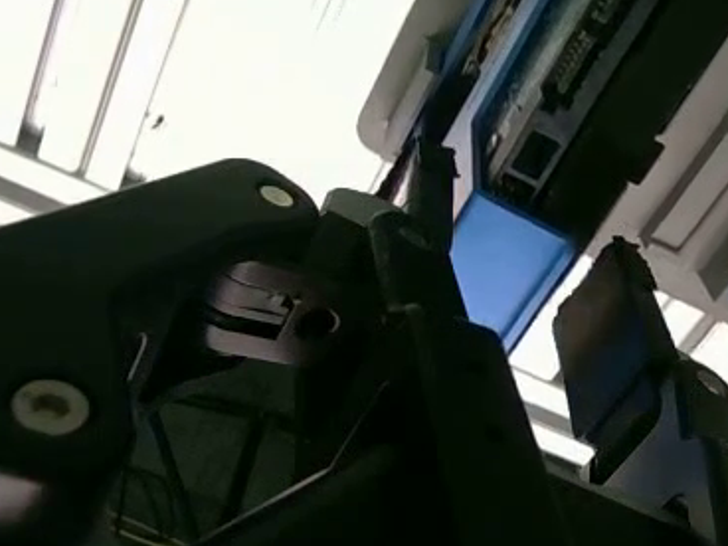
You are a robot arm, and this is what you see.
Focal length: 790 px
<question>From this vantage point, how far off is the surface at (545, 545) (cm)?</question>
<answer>6.8cm.</answer>
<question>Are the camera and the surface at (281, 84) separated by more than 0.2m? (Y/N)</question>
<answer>Y.</answer>
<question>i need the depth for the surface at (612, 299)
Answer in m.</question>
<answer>0.138m.</answer>
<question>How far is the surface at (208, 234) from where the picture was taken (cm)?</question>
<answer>9.5cm.</answer>
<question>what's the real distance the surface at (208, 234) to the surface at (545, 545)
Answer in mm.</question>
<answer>52mm.</answer>
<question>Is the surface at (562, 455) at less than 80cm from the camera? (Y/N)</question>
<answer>Y.</answer>
